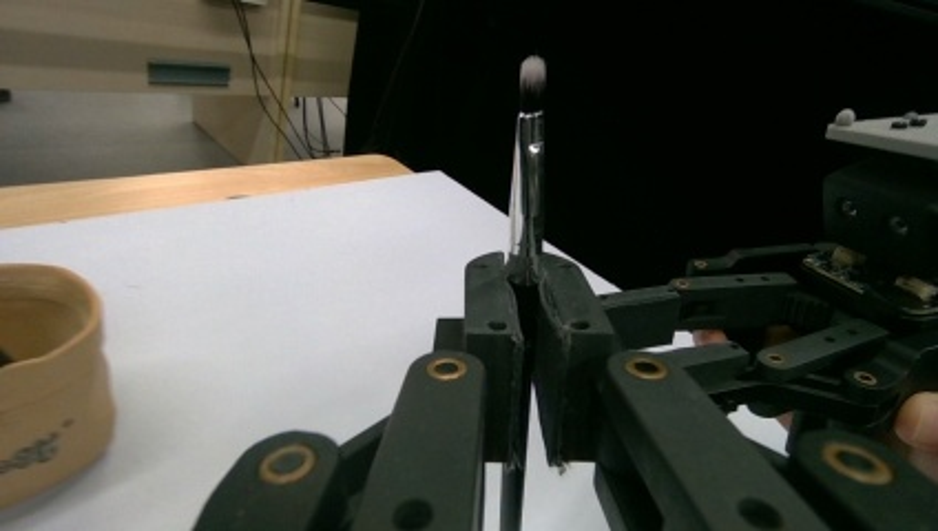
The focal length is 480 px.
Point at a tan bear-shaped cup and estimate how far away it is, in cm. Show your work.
Location: (56, 401)
Endpoints: (57, 266), (57, 483)
Size in pixels = 483 − 266 = 217 px
Physical size ≈ 9.1 cm
Distance from the camera = focal length × physical size ÷ size in pixels = 480 × 9.1 ÷ 217 = 20.1 cm
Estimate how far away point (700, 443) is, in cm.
5.6
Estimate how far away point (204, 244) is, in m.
0.37
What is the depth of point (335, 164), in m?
0.61
